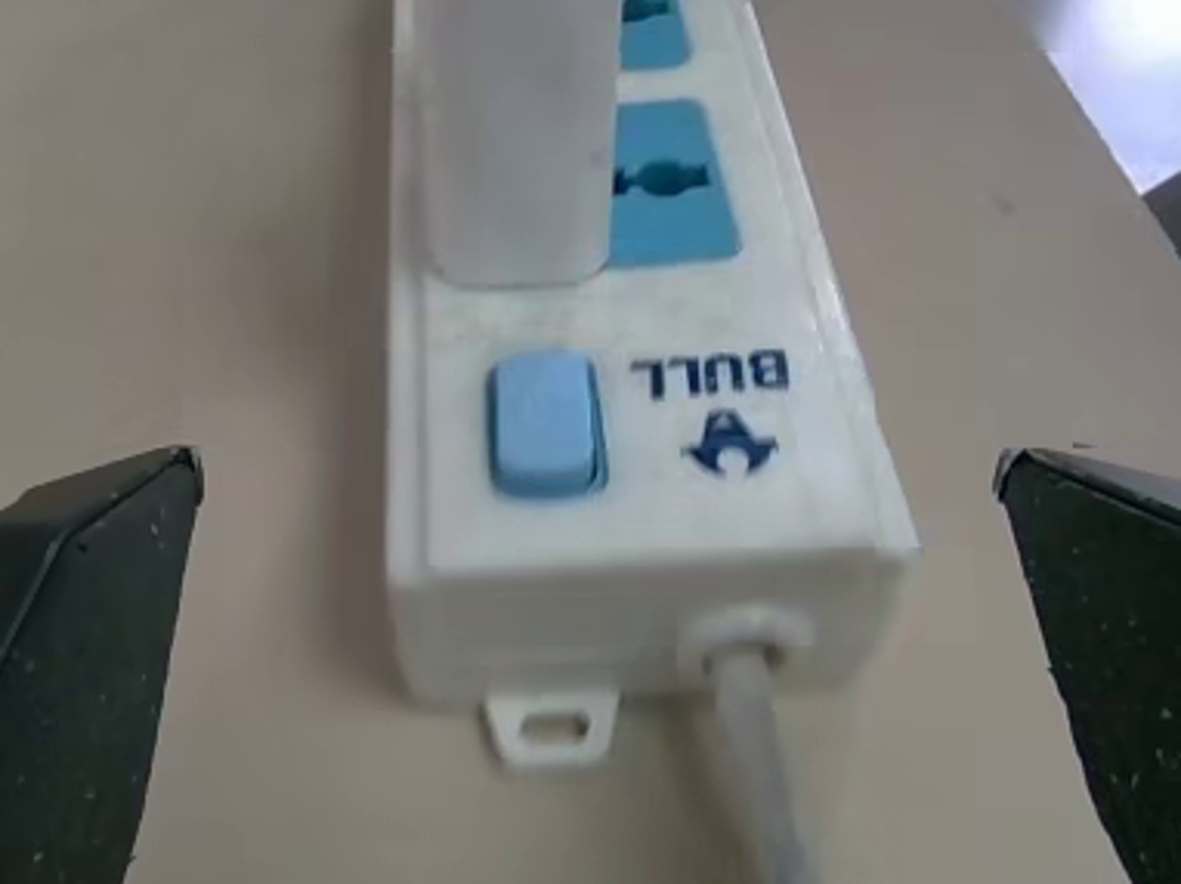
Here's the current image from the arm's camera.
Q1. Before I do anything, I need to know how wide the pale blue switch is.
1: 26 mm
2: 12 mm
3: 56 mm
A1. 2

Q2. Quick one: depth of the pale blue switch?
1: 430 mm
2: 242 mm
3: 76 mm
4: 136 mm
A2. 4

